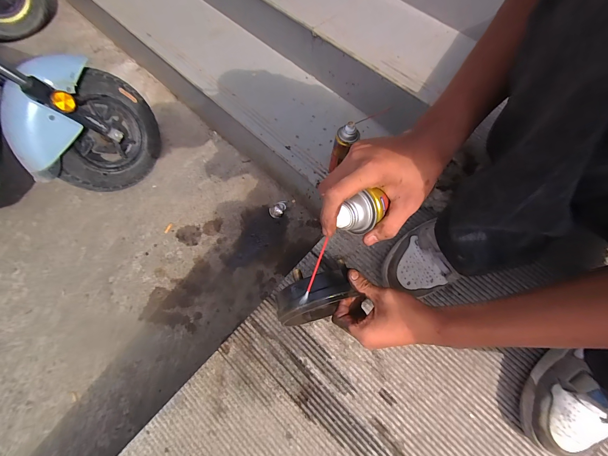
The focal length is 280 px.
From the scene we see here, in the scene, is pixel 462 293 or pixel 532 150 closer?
pixel 532 150

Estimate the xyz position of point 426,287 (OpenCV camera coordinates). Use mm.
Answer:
(192, 93, 446)

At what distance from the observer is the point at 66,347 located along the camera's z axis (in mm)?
795

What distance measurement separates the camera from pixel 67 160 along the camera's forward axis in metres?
0.797

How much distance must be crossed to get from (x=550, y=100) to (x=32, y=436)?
116.3cm

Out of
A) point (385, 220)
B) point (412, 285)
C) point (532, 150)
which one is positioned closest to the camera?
point (532, 150)

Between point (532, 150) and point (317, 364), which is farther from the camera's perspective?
point (317, 364)

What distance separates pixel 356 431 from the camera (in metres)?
0.447

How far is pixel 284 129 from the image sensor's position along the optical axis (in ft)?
2.918

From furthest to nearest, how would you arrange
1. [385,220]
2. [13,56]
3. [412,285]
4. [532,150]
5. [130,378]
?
[13,56] > [130,378] > [412,285] > [385,220] > [532,150]

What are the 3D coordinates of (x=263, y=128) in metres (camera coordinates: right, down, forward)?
(-0.127, -0.309, 0.887)

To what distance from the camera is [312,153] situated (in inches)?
33.62

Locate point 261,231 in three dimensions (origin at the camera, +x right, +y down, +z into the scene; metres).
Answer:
(-0.142, 0.012, 0.944)

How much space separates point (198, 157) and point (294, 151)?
16.75 inches

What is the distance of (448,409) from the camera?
17.48 inches

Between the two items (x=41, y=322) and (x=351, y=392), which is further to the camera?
(x=41, y=322)

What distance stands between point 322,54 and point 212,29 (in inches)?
19.91

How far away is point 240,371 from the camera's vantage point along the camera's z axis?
48.6cm

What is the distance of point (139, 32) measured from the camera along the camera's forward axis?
3.453 ft

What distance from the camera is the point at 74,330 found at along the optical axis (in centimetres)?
81.3

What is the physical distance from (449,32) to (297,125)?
1.756ft

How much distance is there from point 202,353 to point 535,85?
855 millimetres

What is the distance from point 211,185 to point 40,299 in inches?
23.98
